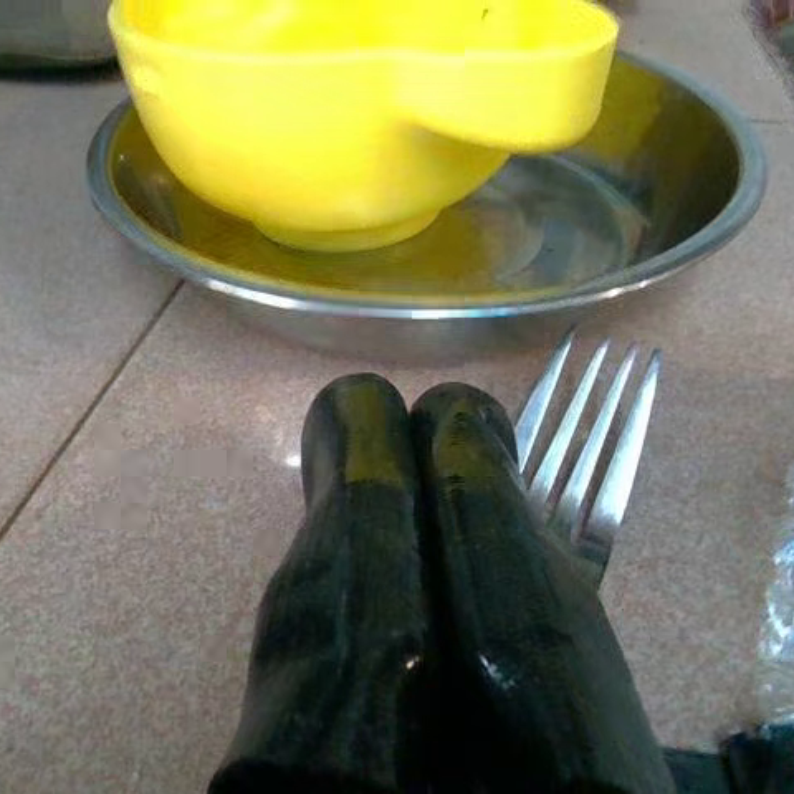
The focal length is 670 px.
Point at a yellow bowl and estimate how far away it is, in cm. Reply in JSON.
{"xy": [331, 123], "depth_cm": 12.7}
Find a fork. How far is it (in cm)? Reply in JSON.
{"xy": [588, 530], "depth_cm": 11.9}
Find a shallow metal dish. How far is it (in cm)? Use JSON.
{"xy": [574, 230], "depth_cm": 18.6}
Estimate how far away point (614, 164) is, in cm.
20.0
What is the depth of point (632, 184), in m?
0.194
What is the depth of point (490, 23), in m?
0.178
